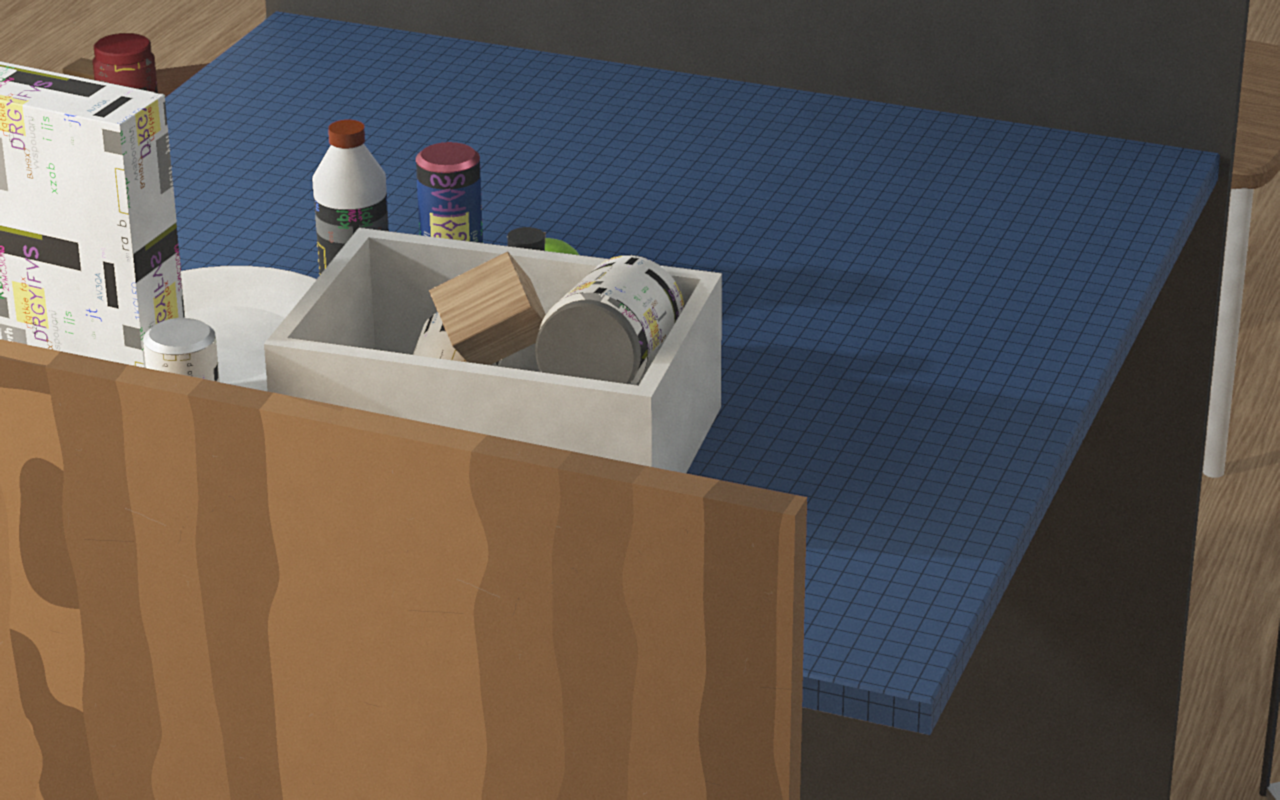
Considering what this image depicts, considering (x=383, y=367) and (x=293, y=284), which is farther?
(x=293, y=284)

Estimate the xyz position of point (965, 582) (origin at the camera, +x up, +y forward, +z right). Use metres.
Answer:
(-0.132, 2.175, 0.235)

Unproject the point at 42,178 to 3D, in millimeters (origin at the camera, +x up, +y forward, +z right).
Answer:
(164, 2229, -442)

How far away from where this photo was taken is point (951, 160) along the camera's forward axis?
2792mm

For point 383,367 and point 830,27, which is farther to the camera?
point 830,27

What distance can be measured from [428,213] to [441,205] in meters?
0.02

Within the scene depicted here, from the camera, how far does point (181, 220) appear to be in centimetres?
269.5

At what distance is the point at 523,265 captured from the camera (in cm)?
236.8

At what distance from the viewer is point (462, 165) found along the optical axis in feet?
8.14

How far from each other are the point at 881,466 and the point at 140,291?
57.8 cm

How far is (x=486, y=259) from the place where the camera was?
93.52 inches

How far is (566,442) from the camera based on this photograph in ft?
7.25

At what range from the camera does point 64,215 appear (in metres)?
2.24

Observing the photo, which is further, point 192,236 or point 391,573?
point 192,236

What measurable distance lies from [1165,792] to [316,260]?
3.701 ft

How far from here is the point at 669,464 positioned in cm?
225.3

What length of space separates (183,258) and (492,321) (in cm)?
48.8
